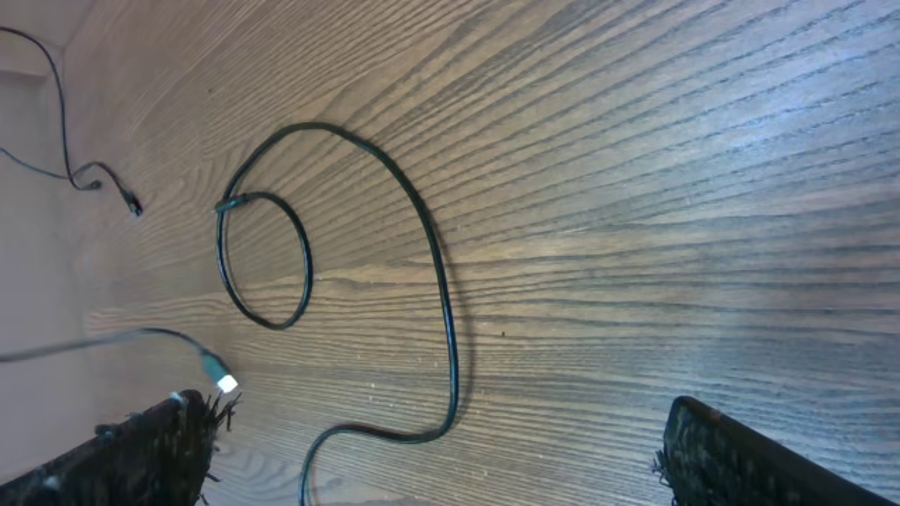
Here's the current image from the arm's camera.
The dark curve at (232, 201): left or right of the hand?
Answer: left
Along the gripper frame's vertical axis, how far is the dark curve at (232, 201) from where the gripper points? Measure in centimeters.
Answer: 5.5 down
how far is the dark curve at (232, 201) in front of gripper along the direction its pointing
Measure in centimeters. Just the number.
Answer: 30.9
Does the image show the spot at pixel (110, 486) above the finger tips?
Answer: no
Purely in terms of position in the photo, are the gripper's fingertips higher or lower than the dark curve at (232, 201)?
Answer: lower
